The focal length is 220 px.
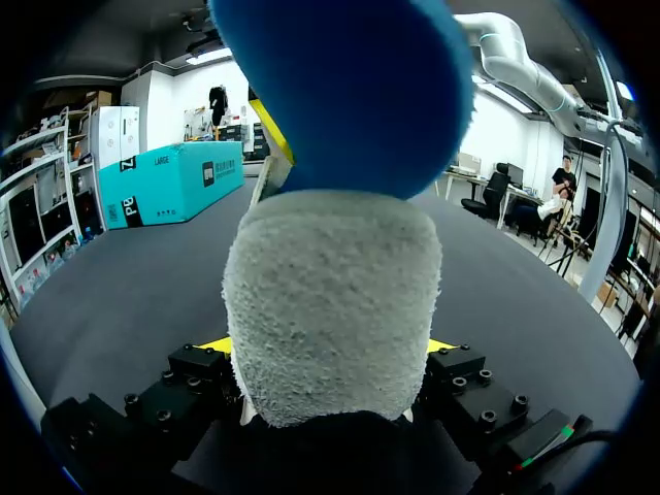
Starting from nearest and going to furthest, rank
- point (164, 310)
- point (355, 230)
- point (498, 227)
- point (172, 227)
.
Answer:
1. point (355, 230)
2. point (164, 310)
3. point (172, 227)
4. point (498, 227)

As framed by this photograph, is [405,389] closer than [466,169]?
Yes

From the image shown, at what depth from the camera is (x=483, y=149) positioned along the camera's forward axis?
2.882 m

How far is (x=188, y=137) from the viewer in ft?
8.465

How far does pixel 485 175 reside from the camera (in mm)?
3110

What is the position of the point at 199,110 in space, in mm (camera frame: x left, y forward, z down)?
(2008, 2420, -2217)

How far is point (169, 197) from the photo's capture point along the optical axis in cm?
33.0

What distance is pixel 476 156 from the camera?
2.952 m

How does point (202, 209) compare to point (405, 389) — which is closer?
point (405, 389)

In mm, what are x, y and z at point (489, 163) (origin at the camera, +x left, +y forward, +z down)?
(-3009, 2996, -1672)

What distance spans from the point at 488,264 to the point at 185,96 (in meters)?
4.137

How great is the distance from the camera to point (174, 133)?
8.179 feet

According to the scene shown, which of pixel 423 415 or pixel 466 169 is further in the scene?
pixel 466 169

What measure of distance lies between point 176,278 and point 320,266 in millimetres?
228

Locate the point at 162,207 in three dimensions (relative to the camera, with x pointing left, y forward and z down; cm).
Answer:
(33.2, 33.7, -9.0)

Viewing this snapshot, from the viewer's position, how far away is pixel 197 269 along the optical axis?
222 millimetres

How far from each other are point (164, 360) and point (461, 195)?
3.859 metres

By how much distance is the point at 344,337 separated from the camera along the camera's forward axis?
50 mm

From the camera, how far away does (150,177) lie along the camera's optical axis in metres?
0.304

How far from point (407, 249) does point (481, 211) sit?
3185 mm

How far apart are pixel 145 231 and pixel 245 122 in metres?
3.035

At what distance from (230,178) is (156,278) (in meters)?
0.463

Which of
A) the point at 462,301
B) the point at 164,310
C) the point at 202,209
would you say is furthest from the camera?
the point at 202,209
